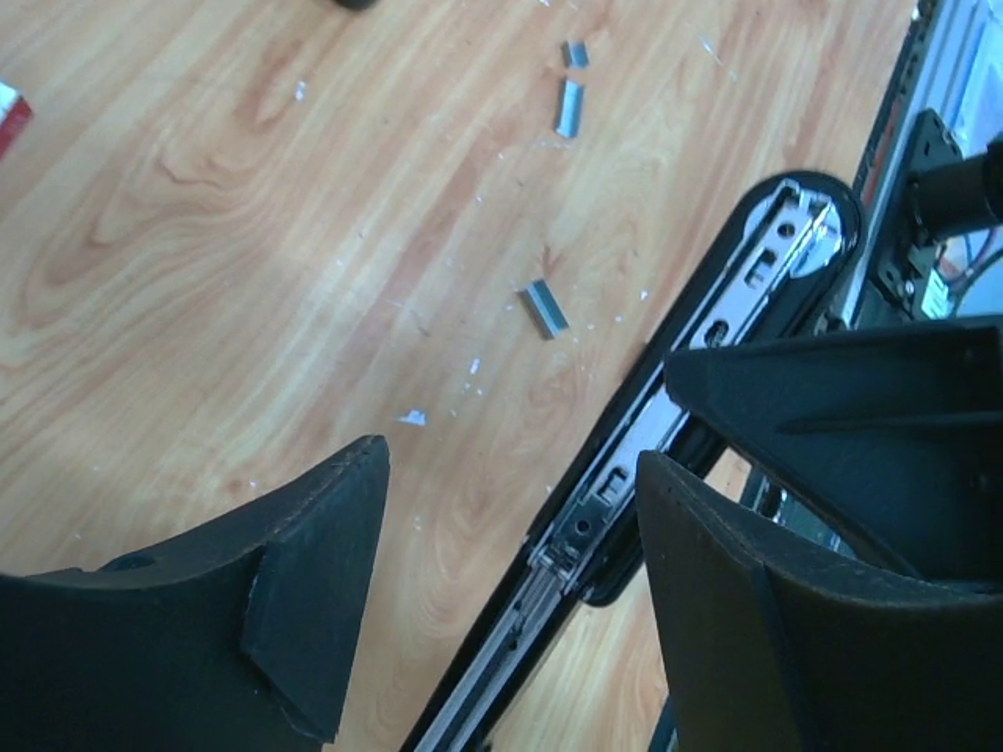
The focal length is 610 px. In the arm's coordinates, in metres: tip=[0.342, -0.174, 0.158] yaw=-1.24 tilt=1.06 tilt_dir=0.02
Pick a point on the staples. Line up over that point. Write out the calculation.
Staples: at (544, 306)
Going straight down, the gripper lands at: (355, 449)
Gap right in the picture ≈ 0.099 m
Gap up in the picture ≈ 0.079 m
Picture right, in the arm's axes = (cos(yaw), sin(yaw)) = (cos(-1.24), sin(-1.24)) = (0.325, -0.946)
Picture up, in the arm's axes = (-sin(yaw), cos(yaw)) = (0.946, 0.325)
Move = gap right × picture right + gap up × picture up = 0.099 × (0.325, -0.946) + 0.079 × (0.946, 0.325) = (0.107, -0.068) m
Goal = tip + move = (0.342, -0.174) + (0.107, -0.068) = (0.449, -0.242) m
Length of the move = √(0.107² + (-0.068)²) = 0.127 m
Already lined up (within 0.02 m)? 0.127 ≥ 0.02, so no
